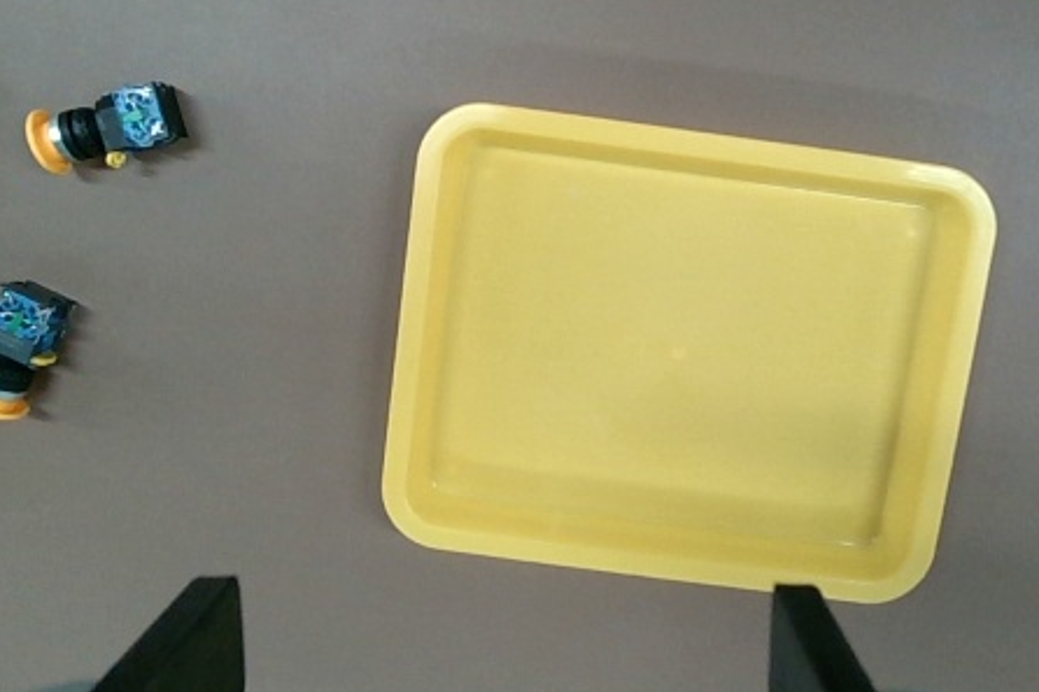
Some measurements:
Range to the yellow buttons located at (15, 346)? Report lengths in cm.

Close to 52.5 centimeters.

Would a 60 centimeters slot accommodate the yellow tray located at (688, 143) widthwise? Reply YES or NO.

YES

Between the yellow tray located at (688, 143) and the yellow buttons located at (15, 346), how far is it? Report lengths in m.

Approximately 0.410 meters.

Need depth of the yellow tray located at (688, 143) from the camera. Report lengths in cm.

The depth is 51.2 centimeters.

